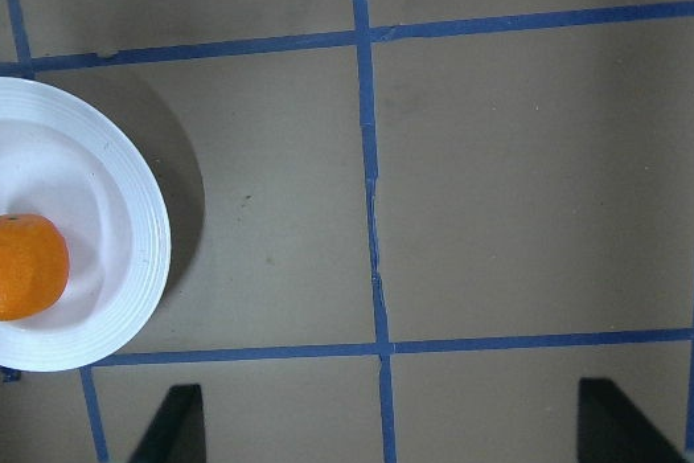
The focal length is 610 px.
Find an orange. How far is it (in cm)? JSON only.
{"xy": [11, 262], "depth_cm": 41.0}
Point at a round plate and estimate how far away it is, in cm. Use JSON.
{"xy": [4, 146], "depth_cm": 44.5}
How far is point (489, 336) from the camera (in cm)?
47.2
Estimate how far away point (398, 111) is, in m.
0.435
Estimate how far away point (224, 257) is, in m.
0.470
